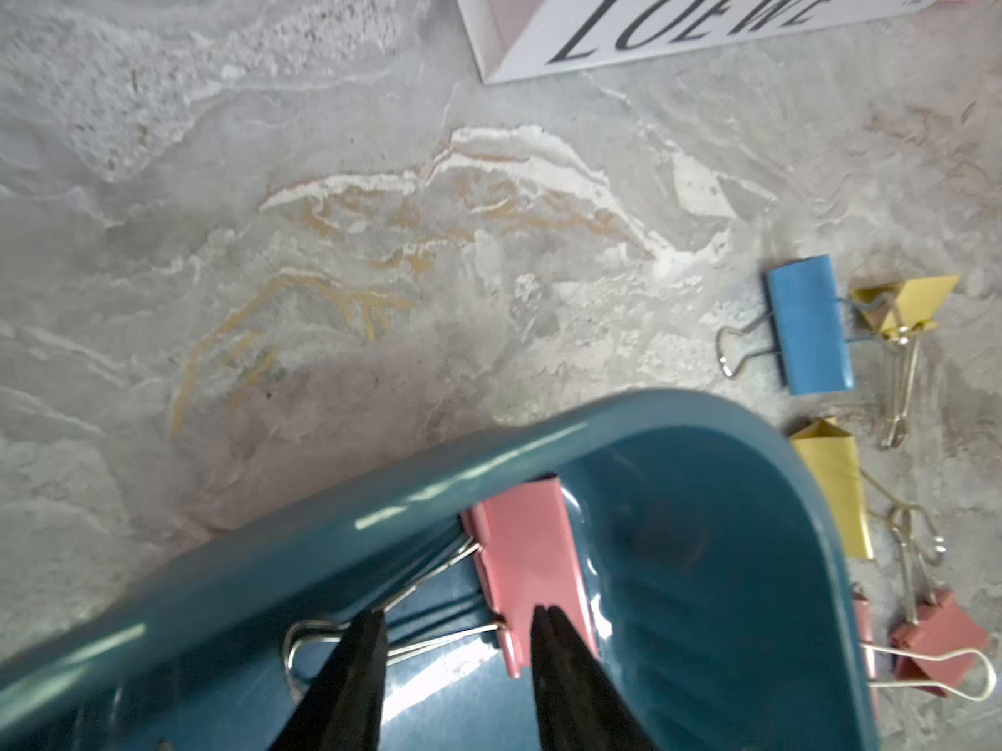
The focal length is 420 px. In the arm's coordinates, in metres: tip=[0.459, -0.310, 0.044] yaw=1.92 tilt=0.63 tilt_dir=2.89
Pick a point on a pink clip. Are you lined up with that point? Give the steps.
Pink clip: at (525, 551)
Where the gripper would land, going straight down: (430, 588)
Gap right in the image ≈ 0.023 m
Gap up in the image ≈ 0.010 m
Image right, in the arm's axes = (cos(yaw), sin(yaw)) = (cos(1.92), sin(1.92)) = (-0.342, 0.940)
Image up, in the arm's axes = (-sin(yaw), cos(yaw)) = (-0.940, -0.342)
Move = gap right * image right + gap up * image up = 0.023 * (-0.342, 0.940) + 0.010 * (-0.940, -0.342) = (-0.017, 0.018) m
New position = tip + move = (0.459, -0.310) + (-0.017, 0.018) = (0.442, -0.292) m
Length of the move = sqrt((-0.017)^2 + 0.018^2) = 0.025 m
Lined up (within 0.02 m)? 0.025 >= 0.02, so no
